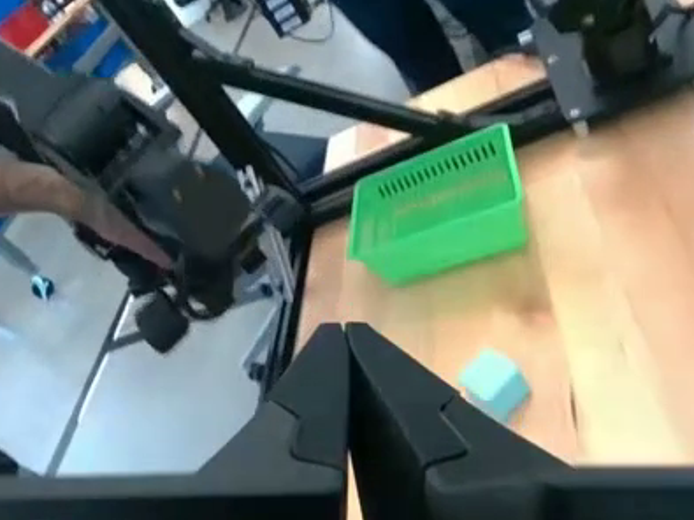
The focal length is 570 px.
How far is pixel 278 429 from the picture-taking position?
64 mm

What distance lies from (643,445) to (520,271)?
6.42 inches

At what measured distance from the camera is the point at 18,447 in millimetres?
2241

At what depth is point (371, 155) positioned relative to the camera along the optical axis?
0.65 meters

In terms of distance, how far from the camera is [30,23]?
3.30m

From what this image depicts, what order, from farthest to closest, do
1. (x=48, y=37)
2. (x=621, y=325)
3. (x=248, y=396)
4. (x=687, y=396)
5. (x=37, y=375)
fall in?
1. (x=48, y=37)
2. (x=37, y=375)
3. (x=248, y=396)
4. (x=621, y=325)
5. (x=687, y=396)

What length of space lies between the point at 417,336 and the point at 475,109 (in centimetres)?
27.6

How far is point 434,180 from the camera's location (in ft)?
1.81

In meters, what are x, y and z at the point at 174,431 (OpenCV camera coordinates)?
(-0.568, 0.561, 1.834)

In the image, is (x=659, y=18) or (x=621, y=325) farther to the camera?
(x=659, y=18)

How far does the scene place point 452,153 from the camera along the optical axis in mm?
535

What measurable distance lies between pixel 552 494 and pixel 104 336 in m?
2.72

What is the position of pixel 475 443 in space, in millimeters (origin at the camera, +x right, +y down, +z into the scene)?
(14, 20, 64)

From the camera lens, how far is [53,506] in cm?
3.3

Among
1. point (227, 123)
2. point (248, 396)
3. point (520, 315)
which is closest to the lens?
point (520, 315)

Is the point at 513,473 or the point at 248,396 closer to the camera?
the point at 513,473

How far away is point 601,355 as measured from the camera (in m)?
0.38

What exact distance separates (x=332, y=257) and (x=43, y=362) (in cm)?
254.1

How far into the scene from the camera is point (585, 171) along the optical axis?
50.4cm

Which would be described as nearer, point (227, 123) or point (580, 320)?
point (580, 320)

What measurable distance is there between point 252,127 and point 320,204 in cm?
12.2

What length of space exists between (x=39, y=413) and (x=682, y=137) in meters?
2.55

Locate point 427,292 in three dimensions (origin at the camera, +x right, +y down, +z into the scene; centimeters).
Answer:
(6.8, 2.8, 50.1)
